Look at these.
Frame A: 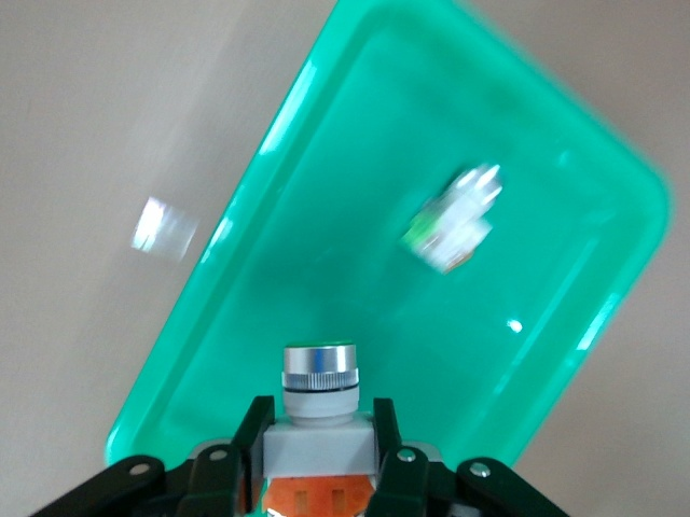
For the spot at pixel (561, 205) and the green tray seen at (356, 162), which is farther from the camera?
the spot at pixel (561, 205)

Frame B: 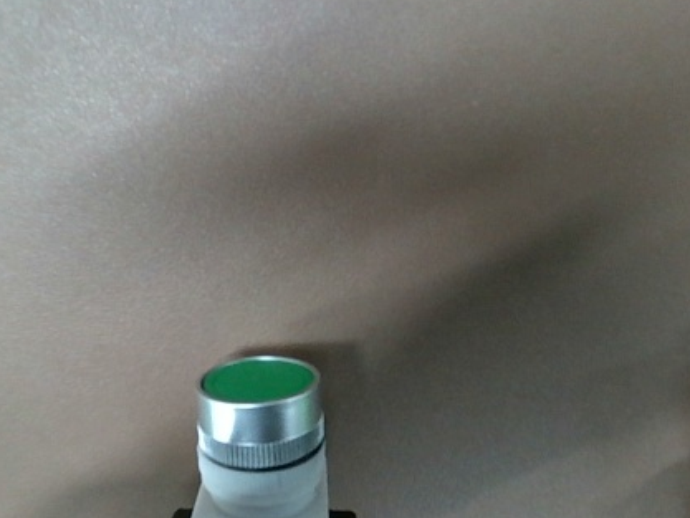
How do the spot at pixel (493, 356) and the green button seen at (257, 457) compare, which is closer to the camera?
the green button seen at (257, 457)

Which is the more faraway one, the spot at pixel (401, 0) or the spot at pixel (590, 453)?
the spot at pixel (590, 453)

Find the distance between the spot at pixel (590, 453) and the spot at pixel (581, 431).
0.3 in

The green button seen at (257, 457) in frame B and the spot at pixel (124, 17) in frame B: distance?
3.8 in

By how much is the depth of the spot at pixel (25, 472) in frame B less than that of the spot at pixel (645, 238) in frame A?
4.8 in

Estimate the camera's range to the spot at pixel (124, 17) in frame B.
5.3 in

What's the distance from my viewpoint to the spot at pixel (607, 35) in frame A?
10.6 in

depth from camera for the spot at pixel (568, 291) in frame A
12.0 in

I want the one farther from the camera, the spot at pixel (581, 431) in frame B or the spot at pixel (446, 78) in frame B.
the spot at pixel (581, 431) in frame B

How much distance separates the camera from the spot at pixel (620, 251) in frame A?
11.3 in

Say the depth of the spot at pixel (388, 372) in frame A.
11.5 in

